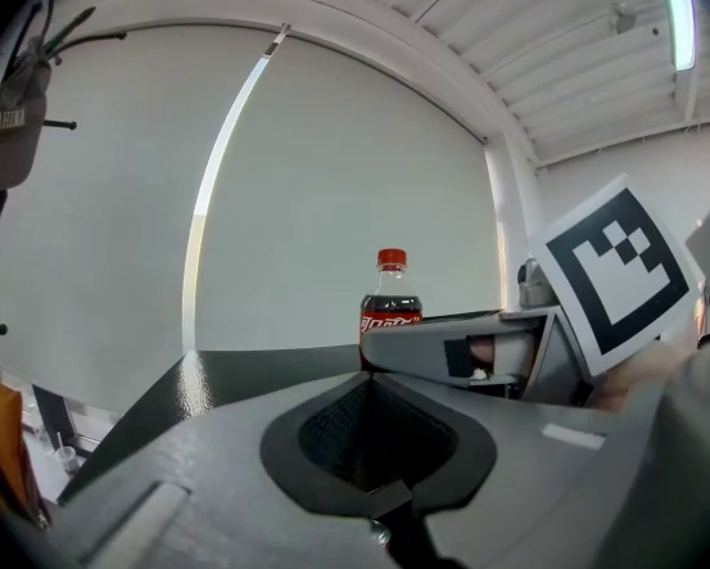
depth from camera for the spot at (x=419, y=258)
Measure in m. 0.852
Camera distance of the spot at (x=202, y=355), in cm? 30.0
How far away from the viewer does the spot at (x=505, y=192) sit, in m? 1.216
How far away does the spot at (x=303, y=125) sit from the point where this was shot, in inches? 24.9
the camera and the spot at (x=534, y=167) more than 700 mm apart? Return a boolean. true
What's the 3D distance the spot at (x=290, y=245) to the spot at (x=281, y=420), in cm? 61.0
